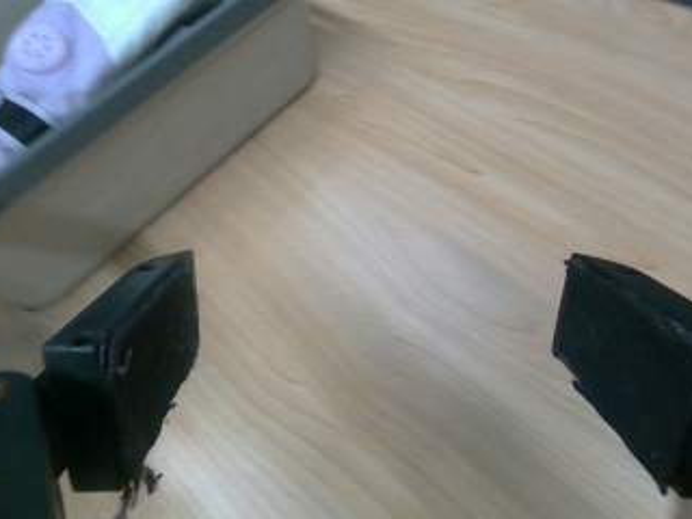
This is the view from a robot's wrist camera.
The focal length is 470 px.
Between the spot at pixel (617, 107) and the spot at pixel (502, 403), the nearer to the camera turns out to be the spot at pixel (502, 403).
Between the spot at pixel (630, 113) and the bin at (111, 163), the nearer to the camera turns out to be the bin at (111, 163).
Between the spot at pixel (63, 57) and the spot at pixel (401, 83), the nearer to the camera turns out to be the spot at pixel (63, 57).
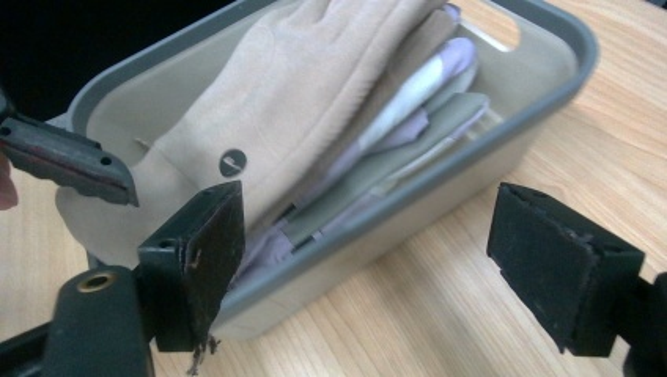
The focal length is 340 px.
Between the beige glove at (260, 118) and the spot at pixel (592, 200), the nearer to the camera turns out to be the beige glove at (260, 118).
Between the spot at pixel (497, 150) and the spot at pixel (95, 123), the nearer to the camera turns out to be the spot at pixel (497, 150).
Between the spot at pixel (214, 215) and the spot at pixel (280, 36), the nearer to the camera turns out to be the spot at pixel (214, 215).
